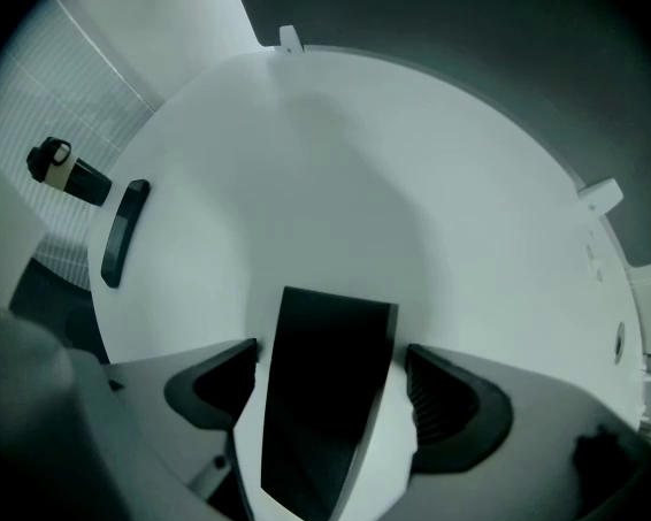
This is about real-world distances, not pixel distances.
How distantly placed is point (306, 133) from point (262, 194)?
0.072 metres

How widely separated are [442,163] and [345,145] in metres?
0.082

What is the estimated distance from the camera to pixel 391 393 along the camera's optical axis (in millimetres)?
91

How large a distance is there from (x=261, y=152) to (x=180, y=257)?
122 mm

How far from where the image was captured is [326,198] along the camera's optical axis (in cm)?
12.2

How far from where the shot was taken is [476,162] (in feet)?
0.358

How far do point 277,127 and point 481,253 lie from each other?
0.690ft

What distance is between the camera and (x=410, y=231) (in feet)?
0.356

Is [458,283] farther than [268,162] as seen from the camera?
No

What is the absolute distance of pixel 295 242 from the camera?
11.9 centimetres

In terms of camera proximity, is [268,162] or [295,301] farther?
[268,162]

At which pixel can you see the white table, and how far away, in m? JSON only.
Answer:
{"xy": [375, 158], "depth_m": 0.123}

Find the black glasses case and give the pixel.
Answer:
(326, 400)

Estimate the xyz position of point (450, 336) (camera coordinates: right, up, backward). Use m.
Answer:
(0.080, -0.049, -0.092)

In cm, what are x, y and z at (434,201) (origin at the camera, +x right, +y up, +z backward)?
(7.8, 4.2, -10.9)

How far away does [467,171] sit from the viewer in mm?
109

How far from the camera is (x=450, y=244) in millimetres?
103

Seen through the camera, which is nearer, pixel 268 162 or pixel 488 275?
pixel 488 275

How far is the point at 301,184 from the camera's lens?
0.127 m
